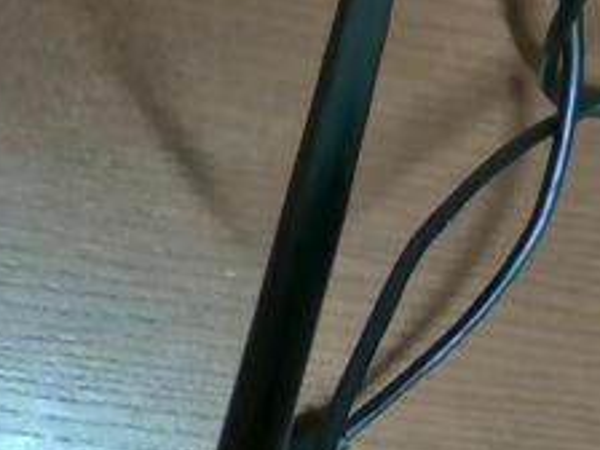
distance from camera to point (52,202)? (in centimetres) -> 20.8 cm
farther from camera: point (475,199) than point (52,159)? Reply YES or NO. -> YES
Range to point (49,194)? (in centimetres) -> 20.7 cm
